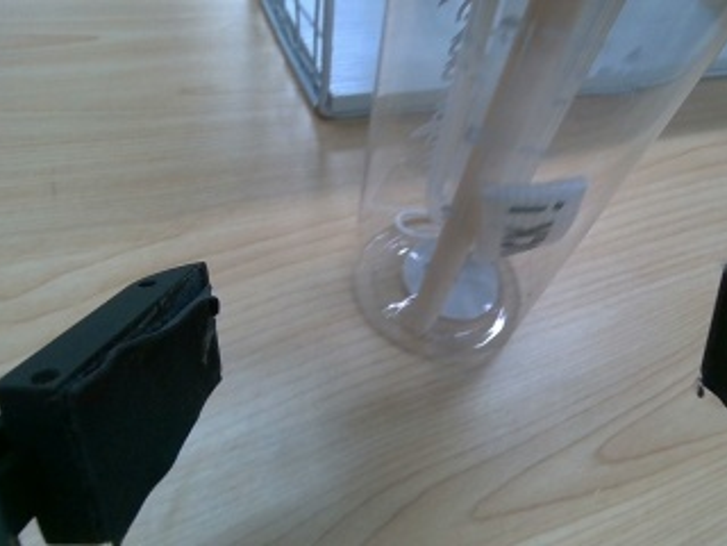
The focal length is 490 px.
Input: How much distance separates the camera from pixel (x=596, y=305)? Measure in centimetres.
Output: 20.3
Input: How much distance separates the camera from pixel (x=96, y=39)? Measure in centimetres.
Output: 27.3
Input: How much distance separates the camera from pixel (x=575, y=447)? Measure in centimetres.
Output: 16.7
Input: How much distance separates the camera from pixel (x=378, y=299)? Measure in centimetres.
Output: 19.4
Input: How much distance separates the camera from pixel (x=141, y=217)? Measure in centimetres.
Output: 20.8
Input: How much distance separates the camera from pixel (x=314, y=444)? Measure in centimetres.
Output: 16.2
